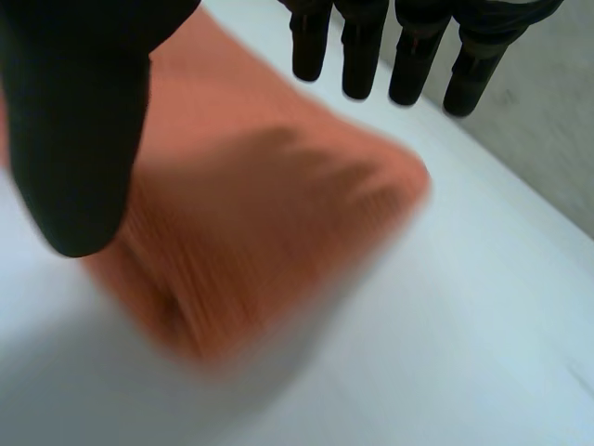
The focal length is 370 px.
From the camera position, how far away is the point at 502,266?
293mm

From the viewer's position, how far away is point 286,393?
132 mm

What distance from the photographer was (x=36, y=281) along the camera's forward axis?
0.117 m

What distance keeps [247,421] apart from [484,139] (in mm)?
589

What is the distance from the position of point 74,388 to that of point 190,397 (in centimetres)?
3.3

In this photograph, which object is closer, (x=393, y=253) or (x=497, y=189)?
(x=393, y=253)

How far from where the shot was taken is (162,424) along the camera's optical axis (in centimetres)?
10.7

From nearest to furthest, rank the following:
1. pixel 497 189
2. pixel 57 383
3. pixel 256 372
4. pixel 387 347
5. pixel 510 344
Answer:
pixel 57 383, pixel 256 372, pixel 387 347, pixel 510 344, pixel 497 189

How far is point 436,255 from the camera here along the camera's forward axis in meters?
0.250

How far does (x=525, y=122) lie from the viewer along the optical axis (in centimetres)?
53.7

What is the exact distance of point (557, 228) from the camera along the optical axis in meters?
0.463

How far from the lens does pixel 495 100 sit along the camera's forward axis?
21.79 inches

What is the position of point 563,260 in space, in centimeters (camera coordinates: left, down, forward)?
(-28.5, 4.3, 38.3)

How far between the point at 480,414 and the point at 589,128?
0.503 metres

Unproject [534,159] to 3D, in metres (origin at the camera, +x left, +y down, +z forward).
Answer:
(-0.360, -0.091, 0.543)

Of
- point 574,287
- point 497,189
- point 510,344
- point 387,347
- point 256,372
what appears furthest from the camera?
point 497,189

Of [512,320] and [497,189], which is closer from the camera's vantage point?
[512,320]

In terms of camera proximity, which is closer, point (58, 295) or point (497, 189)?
point (58, 295)

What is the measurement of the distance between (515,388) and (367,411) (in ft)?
0.347

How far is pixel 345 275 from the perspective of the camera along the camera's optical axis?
19.0 centimetres

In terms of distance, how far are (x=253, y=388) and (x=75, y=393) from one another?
0.055 metres

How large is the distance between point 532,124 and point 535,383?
17.89 inches

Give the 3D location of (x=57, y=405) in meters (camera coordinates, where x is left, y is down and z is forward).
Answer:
(0.064, 0.050, 0.098)
